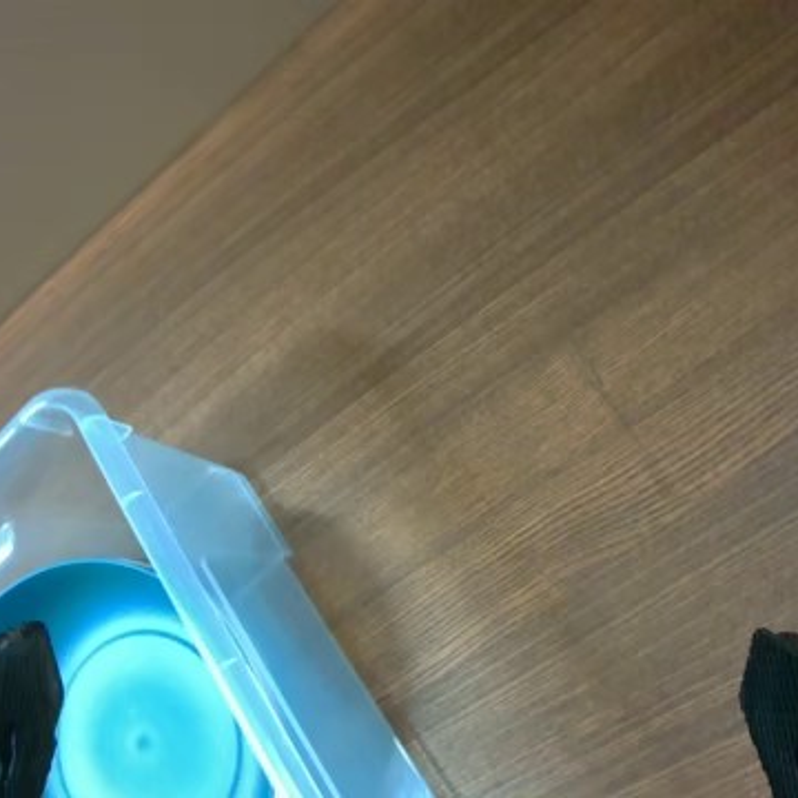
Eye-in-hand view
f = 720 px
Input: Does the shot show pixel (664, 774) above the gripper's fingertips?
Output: no
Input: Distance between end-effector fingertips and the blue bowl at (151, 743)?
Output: 35.0 centimeters
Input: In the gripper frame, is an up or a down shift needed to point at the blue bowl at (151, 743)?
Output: down
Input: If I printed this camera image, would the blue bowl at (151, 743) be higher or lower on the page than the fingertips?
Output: lower
